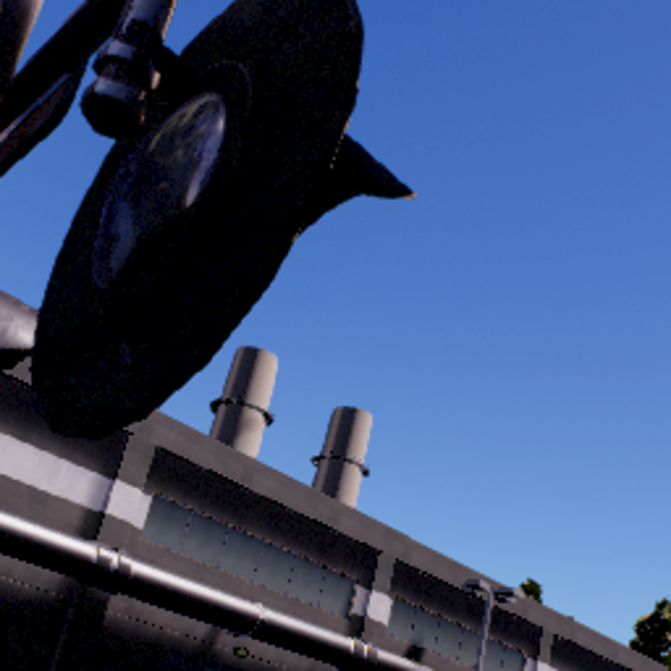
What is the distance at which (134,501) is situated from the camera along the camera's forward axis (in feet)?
77.1

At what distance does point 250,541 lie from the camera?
26.5 metres

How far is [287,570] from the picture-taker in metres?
27.3

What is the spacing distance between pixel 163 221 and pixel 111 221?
13 cm

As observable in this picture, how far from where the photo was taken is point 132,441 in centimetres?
2388

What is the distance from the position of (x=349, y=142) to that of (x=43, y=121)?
28.8 inches

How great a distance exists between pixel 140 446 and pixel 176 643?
5.98m

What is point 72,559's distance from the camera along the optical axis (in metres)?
20.5

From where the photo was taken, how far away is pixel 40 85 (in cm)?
172

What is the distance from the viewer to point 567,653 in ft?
123

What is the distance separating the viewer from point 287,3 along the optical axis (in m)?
1.29

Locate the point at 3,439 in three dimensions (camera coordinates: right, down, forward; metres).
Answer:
(-8.77, 2.82, 21.49)

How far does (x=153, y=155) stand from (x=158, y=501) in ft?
79.9

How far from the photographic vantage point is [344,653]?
1033 inches

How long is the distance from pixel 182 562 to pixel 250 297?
24.9 metres

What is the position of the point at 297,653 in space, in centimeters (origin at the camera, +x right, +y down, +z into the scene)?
(-129, 1076, 2671)

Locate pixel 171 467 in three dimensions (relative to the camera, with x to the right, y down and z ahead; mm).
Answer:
(-5007, 4132, 24882)
